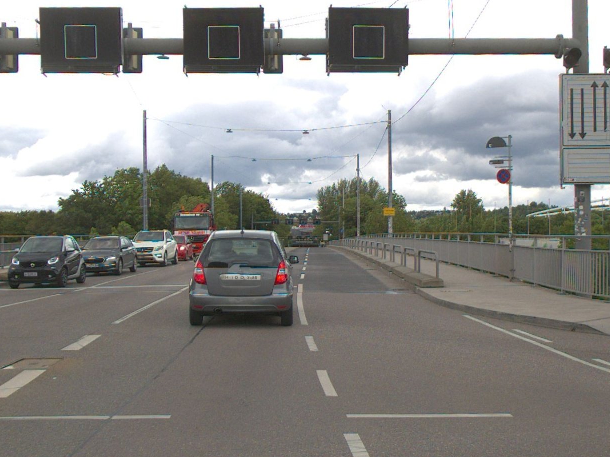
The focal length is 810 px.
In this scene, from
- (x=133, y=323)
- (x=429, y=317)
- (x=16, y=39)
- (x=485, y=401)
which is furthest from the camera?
(x=16, y=39)

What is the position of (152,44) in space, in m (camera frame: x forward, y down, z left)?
(18.49, -4.00, 3.46)

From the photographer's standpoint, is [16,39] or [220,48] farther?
[16,39]

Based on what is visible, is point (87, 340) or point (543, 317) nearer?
point (87, 340)

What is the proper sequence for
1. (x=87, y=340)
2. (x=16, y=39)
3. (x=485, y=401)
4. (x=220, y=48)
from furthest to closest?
(x=16, y=39) → (x=220, y=48) → (x=87, y=340) → (x=485, y=401)

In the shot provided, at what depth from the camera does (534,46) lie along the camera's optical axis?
18.4 m

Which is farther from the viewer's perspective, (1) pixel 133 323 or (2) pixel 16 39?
(2) pixel 16 39

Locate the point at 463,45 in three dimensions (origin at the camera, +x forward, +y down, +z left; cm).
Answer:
(1845, -400, -363)

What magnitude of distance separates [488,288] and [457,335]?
831cm

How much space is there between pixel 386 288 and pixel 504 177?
15.1 ft

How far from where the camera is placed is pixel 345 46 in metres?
18.1

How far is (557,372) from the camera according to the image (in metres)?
9.34

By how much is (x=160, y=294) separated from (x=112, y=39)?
643 cm

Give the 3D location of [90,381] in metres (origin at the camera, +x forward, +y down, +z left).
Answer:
(8.82, 1.59, 2.32)

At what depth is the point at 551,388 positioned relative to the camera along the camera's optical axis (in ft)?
27.9

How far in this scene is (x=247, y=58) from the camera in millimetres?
18156

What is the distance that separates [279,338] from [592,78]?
10.3 meters

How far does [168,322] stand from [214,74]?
703 centimetres

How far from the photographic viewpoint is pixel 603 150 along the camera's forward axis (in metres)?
18.2

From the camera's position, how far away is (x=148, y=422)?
6.89 m

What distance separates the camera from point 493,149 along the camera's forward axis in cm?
2328

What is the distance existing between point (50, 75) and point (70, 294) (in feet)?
18.9

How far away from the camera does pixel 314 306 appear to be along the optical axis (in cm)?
1733
